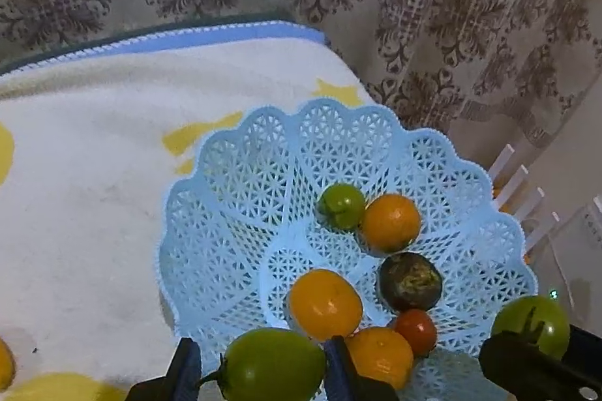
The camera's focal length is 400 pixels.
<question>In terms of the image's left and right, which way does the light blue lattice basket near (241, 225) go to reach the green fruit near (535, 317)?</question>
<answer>right</answer>
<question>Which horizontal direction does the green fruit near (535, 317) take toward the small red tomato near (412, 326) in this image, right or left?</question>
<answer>left</answer>
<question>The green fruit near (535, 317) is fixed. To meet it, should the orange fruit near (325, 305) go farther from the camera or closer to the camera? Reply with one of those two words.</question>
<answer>closer</answer>
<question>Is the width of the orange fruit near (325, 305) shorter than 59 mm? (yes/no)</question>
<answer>yes</answer>
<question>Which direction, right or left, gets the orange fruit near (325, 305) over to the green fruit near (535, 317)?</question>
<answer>right</answer>
